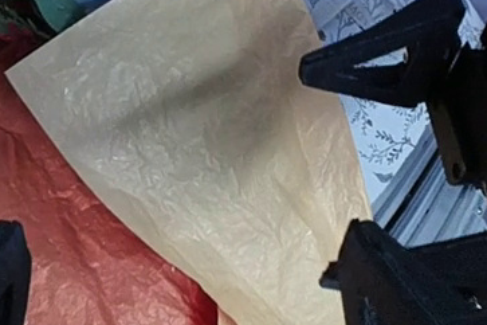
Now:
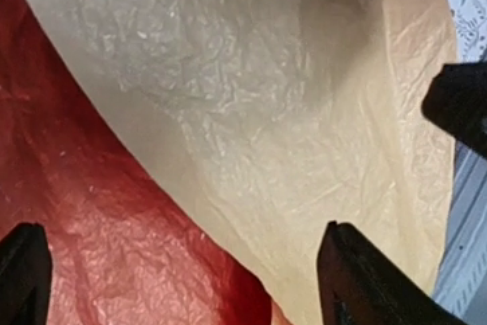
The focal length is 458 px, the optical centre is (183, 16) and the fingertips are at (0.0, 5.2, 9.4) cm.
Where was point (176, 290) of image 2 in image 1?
[159, 302]
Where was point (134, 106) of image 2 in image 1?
[117, 195]
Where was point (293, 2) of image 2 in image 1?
[199, 130]
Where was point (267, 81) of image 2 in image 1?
[191, 174]
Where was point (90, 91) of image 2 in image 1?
[92, 188]
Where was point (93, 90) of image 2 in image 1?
[94, 187]
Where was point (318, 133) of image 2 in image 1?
[230, 201]
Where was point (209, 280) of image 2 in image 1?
[180, 296]
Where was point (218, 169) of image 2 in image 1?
[171, 227]
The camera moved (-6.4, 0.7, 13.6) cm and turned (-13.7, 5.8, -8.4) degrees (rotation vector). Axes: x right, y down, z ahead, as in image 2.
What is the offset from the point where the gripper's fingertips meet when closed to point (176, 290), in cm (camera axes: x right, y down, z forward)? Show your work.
Same point in image 1: (159, 302)
Lens distortion: too large to triangulate
Depth ~ 16.2 cm
Right of the camera ~ -0.3 cm
Down from the camera ~ 11.0 cm
From the fingertips = (right, down, depth) - fingertips = (-0.3, 11.0, 16.2) - (0.0, 5.2, 9.4) = (-0.3, 5.8, 6.8) cm
Would closing now pinch that exact spot? no
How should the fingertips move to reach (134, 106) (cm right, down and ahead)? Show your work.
Same point in image 1: (117, 195)
Lens distortion: too large to triangulate
Depth ~ 13.8 cm
Right of the camera = (x - centre x) * depth / focal length = (134 - 183) * 13.8 / 458 = -1.5 cm
Down from the camera = (y - centre y) * depth / focal length = (106 - 16) * 13.8 / 458 = 2.7 cm
From the fingertips = (right, down, depth) - fingertips = (-1.5, 2.7, 13.8) - (0.0, 5.2, 9.4) = (-1.5, -2.5, 4.4) cm
Would closing now pinch that exact spot? no
